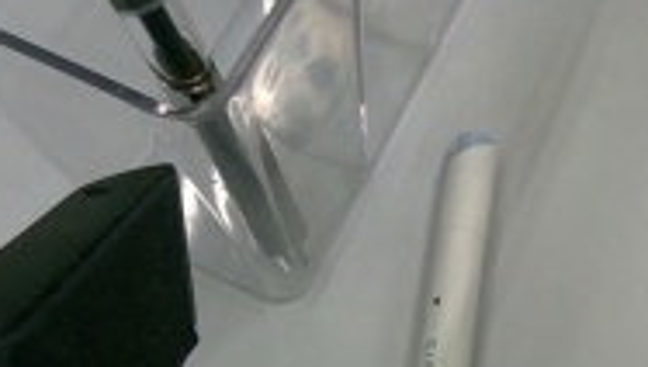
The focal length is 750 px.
1. Is point (504,334) less than 4 in out from the lens?
nope
2. Tell me which of point (261,199) and point (625,188) is more distant from the lens.
It's point (625,188).
3. is point (369,296) further away than 17 in from cam
nope
4. How far is point (504,334) located from point (261,199)?
Straight line: 3.3 in.
5. Point (445,244) — depth?
It's roughly 7.6 in from the lens.
